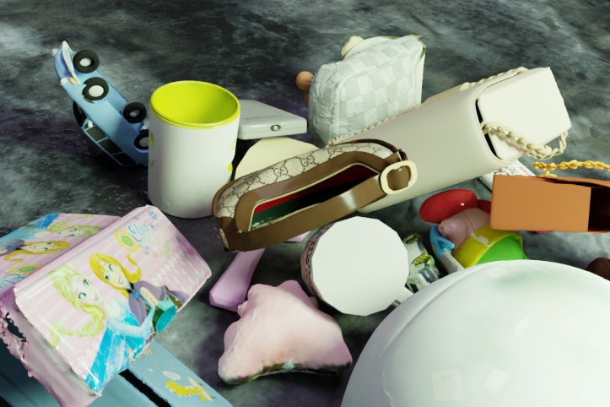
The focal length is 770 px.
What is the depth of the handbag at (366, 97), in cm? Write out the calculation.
Edges: (308, 105), (425, 52)
True span ≈ 14.8 cm
Apparent span = √((425 − 308)² + (105 − 52)²) = 128 px
Distance = focal length × true span / apparent span = 770 × 14.8 / 128 = 89.0 cm
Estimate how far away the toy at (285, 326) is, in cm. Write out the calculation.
Edges: (219, 360), (352, 360)
True span ≈ 10.4 cm
Apparent span = 352 − 219 = 133 px
Distance = focal length × true span / apparent span = 770 × 10.4 / 133 = 60.2 cm
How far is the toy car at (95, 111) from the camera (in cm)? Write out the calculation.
Edges: (52, 53), (148, 155)
True span ≈ 13.6 cm
Apparent span = √((148 − 52)² + (155 − 53)²) = 140 px
Distance = focal length × true span / apparent span = 770 × 13.6 / 140 = 74.8 cm
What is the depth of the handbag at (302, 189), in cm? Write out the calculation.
Edges: (218, 227), (406, 154)
True span ≈ 16.2 cm
Apparent span = √((406 − 218)² + (227 − 154)²) = 202 px
Distance = focal length × true span / apparent span = 770 × 16.2 / 202 = 61.8 cm
